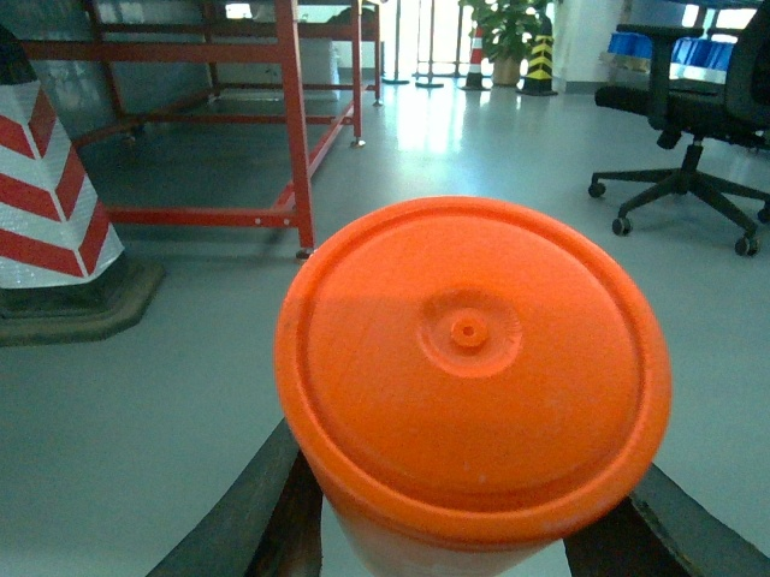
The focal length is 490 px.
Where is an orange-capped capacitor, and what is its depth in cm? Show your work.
Location: (469, 374)
Opposite edges: (383, 208), (560, 537)
Size in the image = sqrt((560 - 383)**2 + (537 - 208)**2) = 374 px
True size ~ 4.8 cm
Distance from the camera = focal length * true size / size in the image = 490 * 4.8 / 374 = 6.3 cm
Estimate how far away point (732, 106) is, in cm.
140.4
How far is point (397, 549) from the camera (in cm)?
6.6
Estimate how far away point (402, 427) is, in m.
0.060
